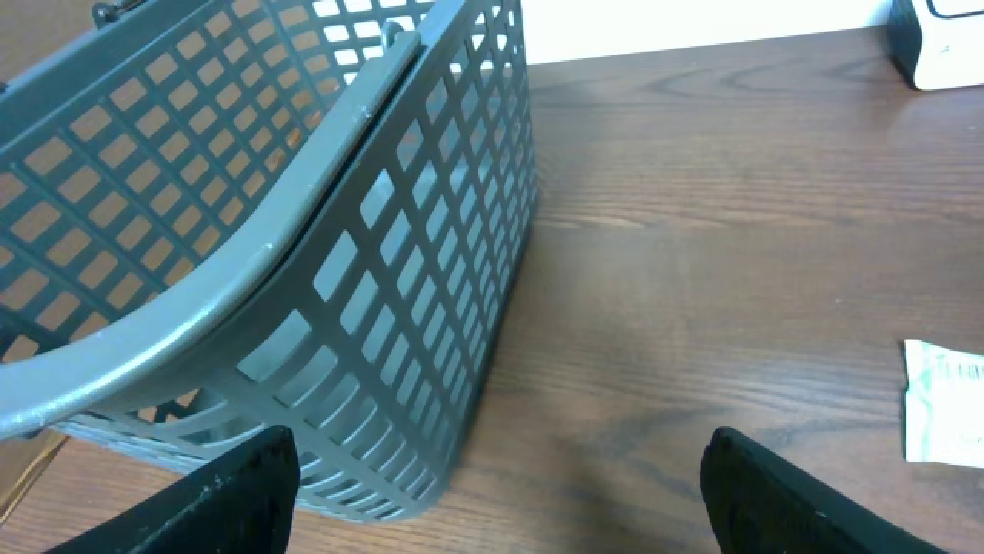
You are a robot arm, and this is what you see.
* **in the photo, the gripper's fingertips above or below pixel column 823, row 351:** below
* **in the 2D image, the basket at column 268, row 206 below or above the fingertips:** above
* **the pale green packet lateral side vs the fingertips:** right
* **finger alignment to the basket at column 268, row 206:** left 0.062 m, up 0.029 m
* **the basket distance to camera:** 0.137 m
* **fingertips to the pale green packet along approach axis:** 0.189 m
